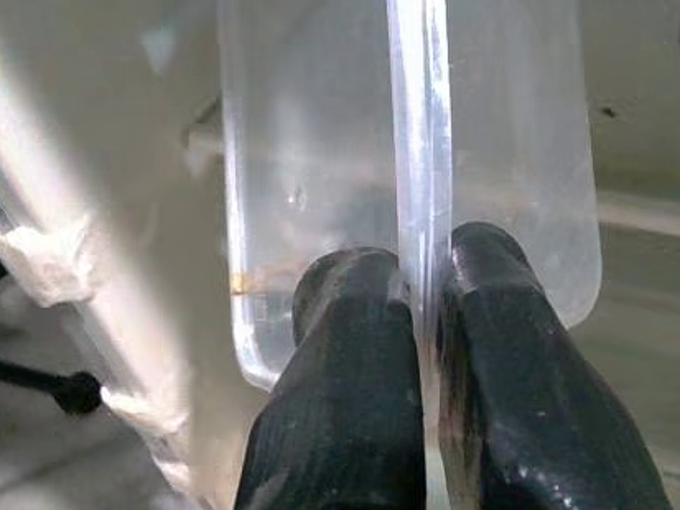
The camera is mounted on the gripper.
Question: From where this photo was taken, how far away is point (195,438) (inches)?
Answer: 15.2 inches

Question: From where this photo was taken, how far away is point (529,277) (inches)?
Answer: 3.1 inches

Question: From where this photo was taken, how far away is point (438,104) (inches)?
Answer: 3.5 inches

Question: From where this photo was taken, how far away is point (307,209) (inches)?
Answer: 6.6 inches

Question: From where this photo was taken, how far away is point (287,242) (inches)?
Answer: 6.6 inches

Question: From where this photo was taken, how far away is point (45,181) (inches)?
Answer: 9.8 inches

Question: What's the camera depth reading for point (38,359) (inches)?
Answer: 40.7 inches

